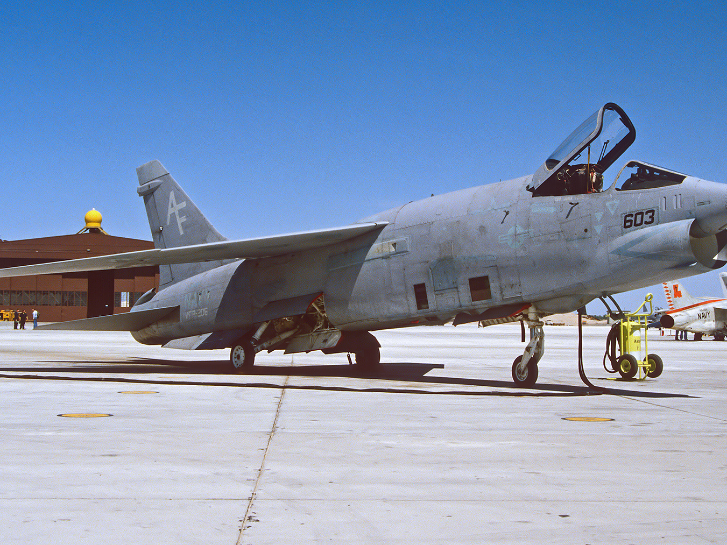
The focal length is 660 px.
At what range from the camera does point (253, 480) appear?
4.66m

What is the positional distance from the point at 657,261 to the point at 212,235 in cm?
1126

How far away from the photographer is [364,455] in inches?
222

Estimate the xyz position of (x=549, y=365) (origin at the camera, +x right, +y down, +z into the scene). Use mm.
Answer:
(5314, 2666, 18826)

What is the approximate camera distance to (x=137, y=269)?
5570 centimetres

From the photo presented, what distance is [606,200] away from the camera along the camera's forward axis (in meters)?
10.6

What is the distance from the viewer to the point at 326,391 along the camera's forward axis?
1131 centimetres

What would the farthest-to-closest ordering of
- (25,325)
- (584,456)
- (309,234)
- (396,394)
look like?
(25,325) → (309,234) → (396,394) → (584,456)

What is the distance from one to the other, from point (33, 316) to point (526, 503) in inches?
2834

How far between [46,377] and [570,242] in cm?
1040

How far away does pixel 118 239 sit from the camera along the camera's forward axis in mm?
66696

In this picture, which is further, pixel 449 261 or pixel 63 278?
pixel 63 278

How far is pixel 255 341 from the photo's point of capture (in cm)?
1487

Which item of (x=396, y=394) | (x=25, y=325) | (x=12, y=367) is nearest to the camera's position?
(x=396, y=394)

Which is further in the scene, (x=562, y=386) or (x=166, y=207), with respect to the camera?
(x=166, y=207)

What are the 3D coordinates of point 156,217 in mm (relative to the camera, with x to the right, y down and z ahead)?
(-5747, -1540, 18456)

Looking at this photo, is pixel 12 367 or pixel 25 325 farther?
pixel 25 325

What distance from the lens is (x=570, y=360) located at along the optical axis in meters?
21.8

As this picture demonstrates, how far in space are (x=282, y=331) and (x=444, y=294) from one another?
4.26 meters

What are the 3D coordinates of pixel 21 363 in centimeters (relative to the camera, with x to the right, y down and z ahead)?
(-902, 242, 1753)

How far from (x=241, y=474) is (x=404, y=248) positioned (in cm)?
847

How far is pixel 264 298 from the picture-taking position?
1496cm

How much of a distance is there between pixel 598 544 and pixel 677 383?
1157 centimetres
